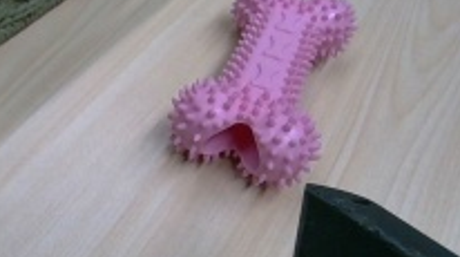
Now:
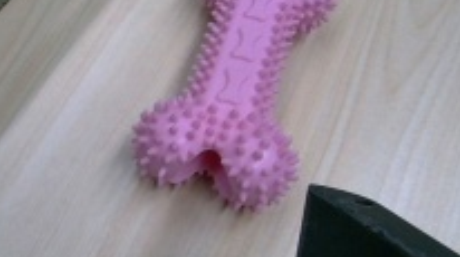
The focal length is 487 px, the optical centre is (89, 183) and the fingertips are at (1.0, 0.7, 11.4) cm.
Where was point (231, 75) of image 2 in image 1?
[263, 68]
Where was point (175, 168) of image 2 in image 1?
[209, 135]
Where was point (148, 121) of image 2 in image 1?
[188, 92]
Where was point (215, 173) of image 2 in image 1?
[242, 152]
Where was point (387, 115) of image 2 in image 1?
[394, 134]
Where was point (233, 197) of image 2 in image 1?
[259, 169]
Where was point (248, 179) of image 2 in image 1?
[277, 148]
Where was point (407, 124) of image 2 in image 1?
[412, 144]
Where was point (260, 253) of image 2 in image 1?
[278, 231]
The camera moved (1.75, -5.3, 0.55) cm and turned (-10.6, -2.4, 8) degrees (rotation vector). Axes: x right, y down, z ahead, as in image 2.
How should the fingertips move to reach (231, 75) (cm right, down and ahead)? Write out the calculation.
Same point in image 1: (263, 68)
Lens distortion: small
Corrected for the turn = (263, 68) rotated by (10.6, 2.4, -8) degrees = (274, -63)
Parallax in y = -63 - 75 = -138 px
Pixels from centre = -63 - 183 = -246 px
Depth = (focal length * move down - pixels from centre * move ahead) / parallax = (487 * (-5.3) - (-246) * 0.55) / (-138) = (-2581.1 - (-135.3)) / (-138) = -2445.8 / (-138) = 17.7 cm
Right of the camera = (x - centre x) * depth / focal length = (231 - 89) * 17.7 / 487 = 5.2 cm
Down from the camera = (y - centre y) * depth / focal length = (75 - 183) * 17.7 / 487 = -3.9 cm
From the fingertips = (right, down, depth) - fingertips = (5.2, -3.9, 17.7) - (1.0, 0.7, 11.4) = (4.2, -4.6, 6.3) cm
Would the fingertips close on that exact spot? no
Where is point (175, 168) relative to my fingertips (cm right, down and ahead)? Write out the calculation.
Same point in image 1: (209, 135)
Lens distortion: small
Corrected for the turn = (209, 135) rotated by (10.6, 2.4, -8) degrees = (221, 22)
Parallax in y = 22 - 168 = -146 px
Pixels from centre = 22 - 183 = -161 px
Depth = (focal length * move down - pixels from centre * move ahead) / parallax = (487 * (-5.3) - (-161) * 0.55) / (-146) = (-2581.1 - (-88.55)) / (-146) = -2492.55 / (-146) = 17.1 cm
Right of the camera = (x - centre x) * depth / focal length = (175 - 89) * 17.1 / 487 = 3.0 cm
Down from the camera = (y - centre y) * depth / focal length = (168 - 183) * 17.1 / 487 = -0.5 cm
From the fingertips = (right, down, depth) - fingertips = (3.0, -0.5, 17.1) - (1.0, 0.7, 11.4) = (2.0, -1.2, 5.7) cm
Would the fingertips close on that exact spot? no
